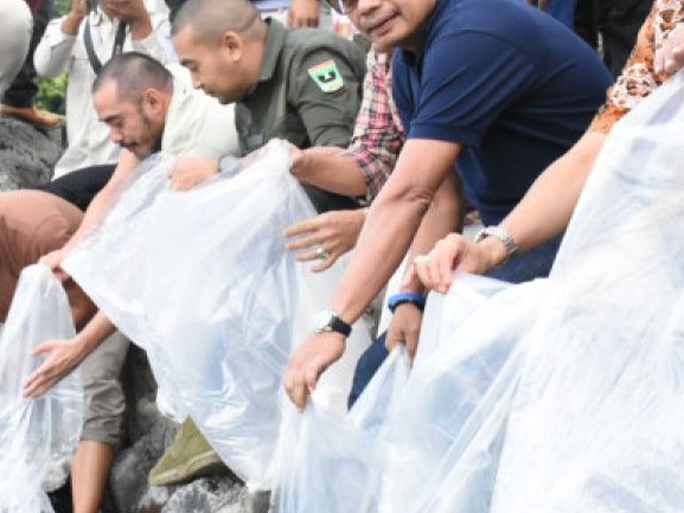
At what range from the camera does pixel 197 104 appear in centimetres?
506

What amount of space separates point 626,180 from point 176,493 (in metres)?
3.12

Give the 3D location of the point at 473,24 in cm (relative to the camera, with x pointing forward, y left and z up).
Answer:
(325, -29, 51)

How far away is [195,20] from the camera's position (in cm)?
433

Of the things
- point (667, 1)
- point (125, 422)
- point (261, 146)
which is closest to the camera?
point (667, 1)

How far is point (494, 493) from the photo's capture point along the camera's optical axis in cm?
229

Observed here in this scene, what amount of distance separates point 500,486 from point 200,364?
6.10 ft

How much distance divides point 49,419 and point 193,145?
109cm

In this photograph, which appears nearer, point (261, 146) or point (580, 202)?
point (580, 202)

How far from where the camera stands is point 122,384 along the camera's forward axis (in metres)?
5.94

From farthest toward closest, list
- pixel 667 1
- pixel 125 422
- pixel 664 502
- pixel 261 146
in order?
pixel 125 422, pixel 261 146, pixel 667 1, pixel 664 502

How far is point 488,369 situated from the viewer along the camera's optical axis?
255 cm

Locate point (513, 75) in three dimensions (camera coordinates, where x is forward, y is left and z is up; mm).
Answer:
(3278, -383, 404)

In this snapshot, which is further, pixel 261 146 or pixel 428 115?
pixel 261 146

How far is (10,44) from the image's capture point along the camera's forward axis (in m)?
6.80

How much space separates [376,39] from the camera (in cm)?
335

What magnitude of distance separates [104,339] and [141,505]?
682mm

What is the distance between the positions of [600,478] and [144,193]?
248 cm

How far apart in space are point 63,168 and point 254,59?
243cm

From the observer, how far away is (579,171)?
283 centimetres

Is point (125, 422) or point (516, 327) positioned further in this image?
point (125, 422)

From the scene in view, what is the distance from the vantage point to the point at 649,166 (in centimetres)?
246

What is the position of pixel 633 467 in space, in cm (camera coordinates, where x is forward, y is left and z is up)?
(218, -43, -31)
